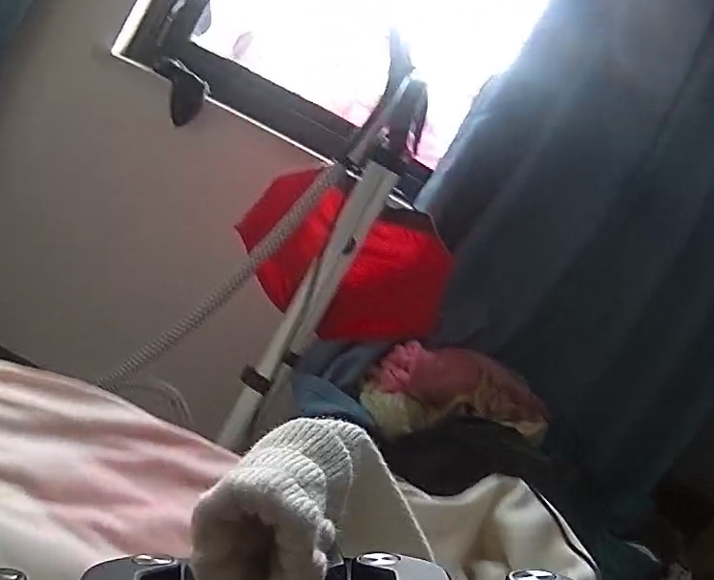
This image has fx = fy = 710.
The spot at (87, 33) is at a depth of 157 cm.
Seen from the camera, the spot at (463, 459) lies at a depth of 120 cm.
The distance from the camera to the spot at (528, 275) is 163 cm.
The spot at (429, 266) is at a depth of 135 cm.
Looking through the camera, the spot at (654, 295) is about 169 cm away.
The estimated depth of the spot at (527, 318) from the camera is 165 cm.
The segment joining the spot at (556, 120) and the spot at (463, 459) has a length of 82 cm.
Between the spot at (429, 266) and the spot at (528, 275), the distance is 39 cm.
